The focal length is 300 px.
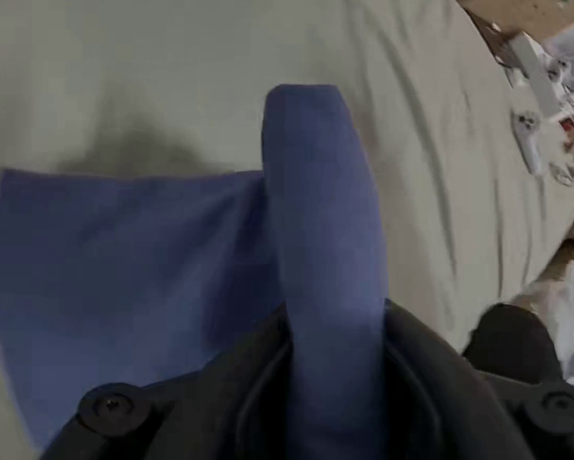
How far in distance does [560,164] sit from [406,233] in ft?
2.20

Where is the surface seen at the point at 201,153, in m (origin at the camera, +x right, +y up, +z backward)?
(-0.055, 0.046, -0.181)

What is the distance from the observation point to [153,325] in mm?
146

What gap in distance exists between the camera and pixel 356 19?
10.69 inches

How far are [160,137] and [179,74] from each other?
0.162 feet

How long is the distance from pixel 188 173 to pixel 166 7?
139mm

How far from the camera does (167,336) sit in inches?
5.84

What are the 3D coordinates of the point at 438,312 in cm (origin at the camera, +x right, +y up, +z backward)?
(13.8, -8.4, -25.6)

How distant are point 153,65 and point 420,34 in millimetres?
360

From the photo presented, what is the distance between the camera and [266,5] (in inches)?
8.68

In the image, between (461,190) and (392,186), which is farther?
(461,190)

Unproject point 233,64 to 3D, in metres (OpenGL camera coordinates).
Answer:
(-0.044, 0.120, -0.199)

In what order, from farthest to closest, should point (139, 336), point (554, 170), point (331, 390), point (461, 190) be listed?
point (554, 170) > point (461, 190) > point (139, 336) > point (331, 390)

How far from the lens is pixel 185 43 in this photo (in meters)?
0.18

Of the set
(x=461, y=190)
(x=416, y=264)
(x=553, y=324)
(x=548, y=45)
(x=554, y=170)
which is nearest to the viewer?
(x=416, y=264)

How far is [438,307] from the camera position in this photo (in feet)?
0.84

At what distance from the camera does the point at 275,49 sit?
217 millimetres

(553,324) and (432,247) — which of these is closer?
(432,247)

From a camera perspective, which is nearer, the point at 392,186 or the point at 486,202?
the point at 392,186

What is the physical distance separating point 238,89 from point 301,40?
0.09 m

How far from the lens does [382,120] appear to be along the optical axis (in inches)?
10.09

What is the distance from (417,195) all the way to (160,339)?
235 millimetres

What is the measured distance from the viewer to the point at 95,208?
0.458ft
